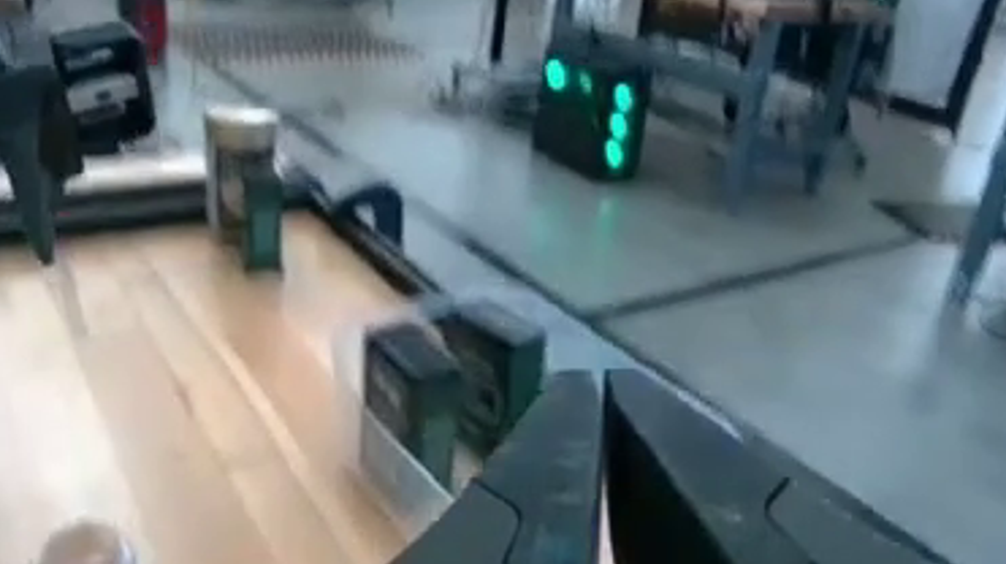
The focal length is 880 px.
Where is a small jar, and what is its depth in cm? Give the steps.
Position in the image: (242, 126)
Edge pixels: (241, 107), (241, 242)
Span in pixels = 242 - 107 = 135 px
True span ~ 11.2 cm
Depth = focal length * true span / span in pixels = 880 * 11.2 / 135 = 73.0 cm
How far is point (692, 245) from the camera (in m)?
3.31
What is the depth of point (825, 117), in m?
3.81
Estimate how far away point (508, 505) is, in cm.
6.9
